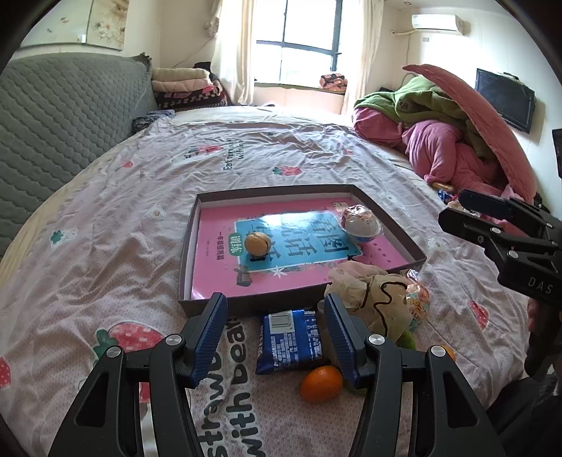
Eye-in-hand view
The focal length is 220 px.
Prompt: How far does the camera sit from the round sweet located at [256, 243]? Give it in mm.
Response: Approx. 265 mm

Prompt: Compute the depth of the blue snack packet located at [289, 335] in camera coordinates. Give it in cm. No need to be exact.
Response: Approx. 18 cm

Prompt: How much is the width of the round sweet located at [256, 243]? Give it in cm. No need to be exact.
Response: Approx. 3 cm

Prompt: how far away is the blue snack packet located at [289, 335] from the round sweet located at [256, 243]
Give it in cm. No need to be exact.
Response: Approx. 12 cm

